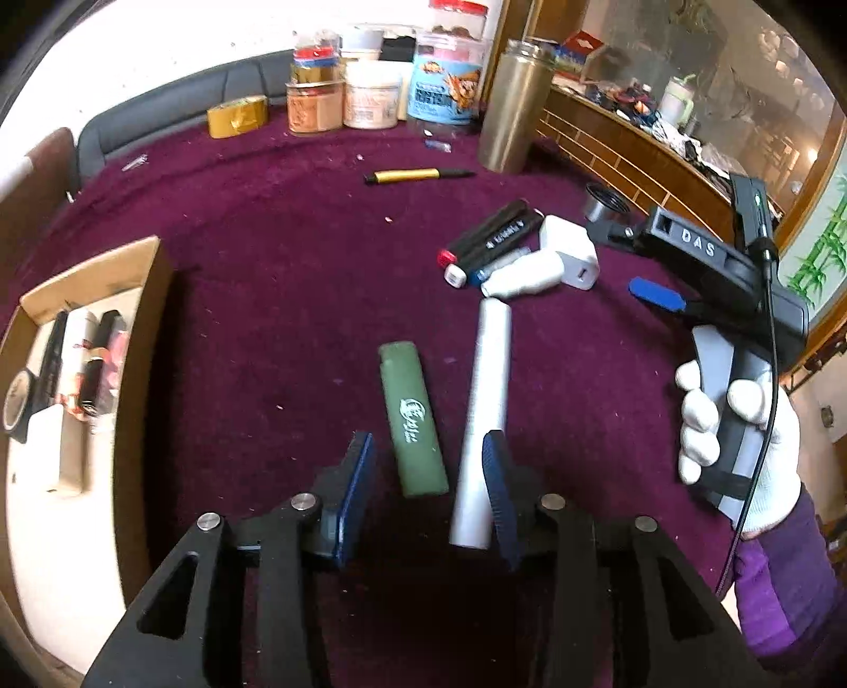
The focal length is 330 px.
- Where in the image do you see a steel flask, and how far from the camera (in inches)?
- (514,111), 10.7 inches
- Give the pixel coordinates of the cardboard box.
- (143,339)
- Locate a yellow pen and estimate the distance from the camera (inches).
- (415,177), 11.4 inches
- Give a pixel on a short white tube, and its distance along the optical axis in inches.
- (524,275), 8.0 inches
